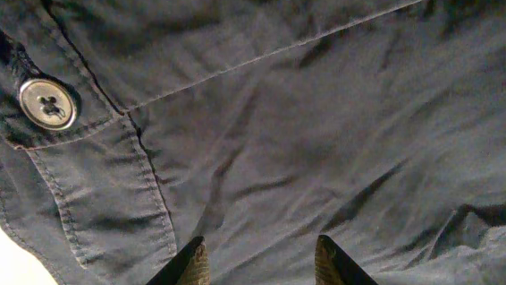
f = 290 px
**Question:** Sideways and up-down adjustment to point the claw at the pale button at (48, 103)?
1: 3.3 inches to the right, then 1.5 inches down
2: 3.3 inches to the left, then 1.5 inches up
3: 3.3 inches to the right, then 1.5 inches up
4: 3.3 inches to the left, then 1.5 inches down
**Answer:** 2

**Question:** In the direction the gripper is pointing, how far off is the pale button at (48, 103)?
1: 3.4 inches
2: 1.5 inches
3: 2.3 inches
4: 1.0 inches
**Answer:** 2

